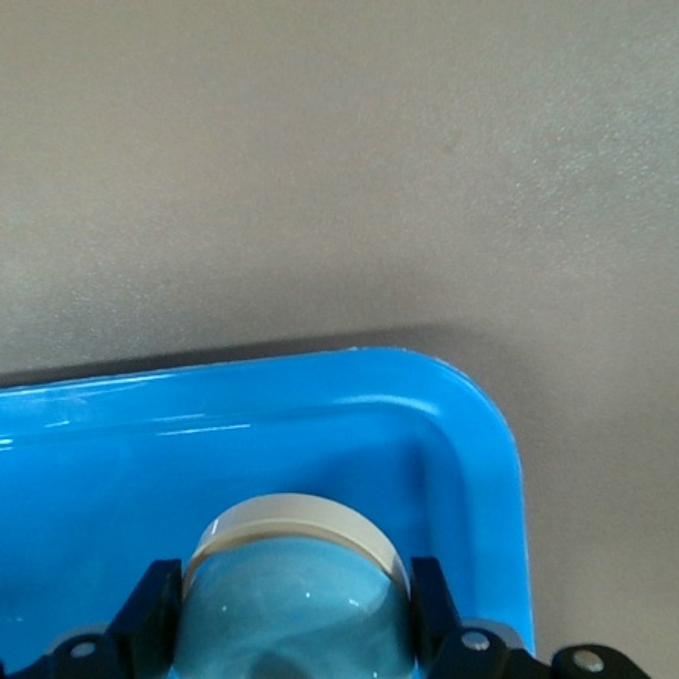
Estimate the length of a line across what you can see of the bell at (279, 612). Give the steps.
Physical span ~ 5.3 cm
Endpoints: (180, 612), (409, 612)
Span in pixels = 409 - 180 = 229 px
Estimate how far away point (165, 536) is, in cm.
19.8
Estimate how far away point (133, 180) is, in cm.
18.0
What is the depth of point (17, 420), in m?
0.16
